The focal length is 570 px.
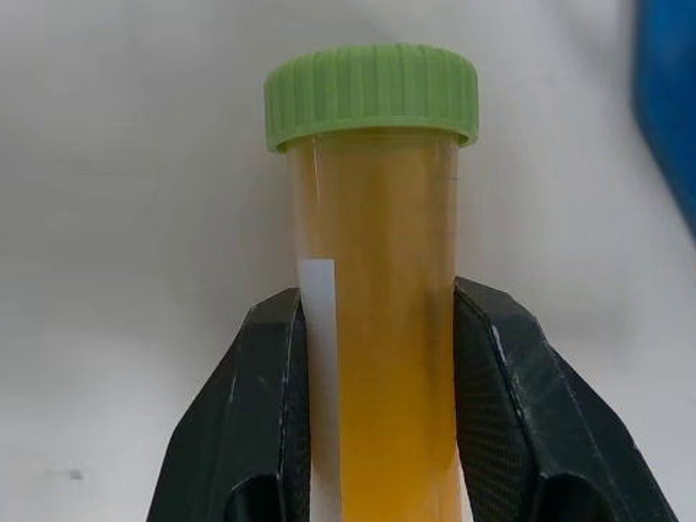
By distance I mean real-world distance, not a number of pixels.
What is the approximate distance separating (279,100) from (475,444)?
2.25 inches

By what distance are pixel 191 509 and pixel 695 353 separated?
0.102m

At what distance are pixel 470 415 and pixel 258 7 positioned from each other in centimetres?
8.4

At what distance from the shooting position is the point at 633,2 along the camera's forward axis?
0.375 feet

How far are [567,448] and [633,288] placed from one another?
6.3 cm

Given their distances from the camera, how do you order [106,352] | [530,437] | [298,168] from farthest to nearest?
[106,352]
[298,168]
[530,437]

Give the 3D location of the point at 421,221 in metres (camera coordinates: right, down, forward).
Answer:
(0.011, -0.006, 0.085)

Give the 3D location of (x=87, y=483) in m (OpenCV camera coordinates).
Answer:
(-0.051, 0.044, 0.110)

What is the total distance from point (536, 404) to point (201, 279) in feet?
0.216

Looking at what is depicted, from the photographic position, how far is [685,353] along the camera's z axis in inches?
4.52

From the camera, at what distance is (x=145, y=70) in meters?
0.108

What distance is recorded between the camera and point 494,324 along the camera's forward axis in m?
0.078

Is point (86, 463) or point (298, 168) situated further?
point (86, 463)

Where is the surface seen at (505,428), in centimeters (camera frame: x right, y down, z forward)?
(1.8, 1.9, 6.7)

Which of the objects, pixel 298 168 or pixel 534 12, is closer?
pixel 298 168

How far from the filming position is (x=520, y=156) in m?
0.113

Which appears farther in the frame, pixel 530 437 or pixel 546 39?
pixel 546 39

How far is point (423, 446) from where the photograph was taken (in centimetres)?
8.8

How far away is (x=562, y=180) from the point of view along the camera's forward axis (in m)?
0.113

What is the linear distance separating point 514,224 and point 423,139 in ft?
0.122

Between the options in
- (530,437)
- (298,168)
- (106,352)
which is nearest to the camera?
(530,437)

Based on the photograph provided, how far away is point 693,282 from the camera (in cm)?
11.4

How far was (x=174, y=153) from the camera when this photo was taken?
10.8 cm
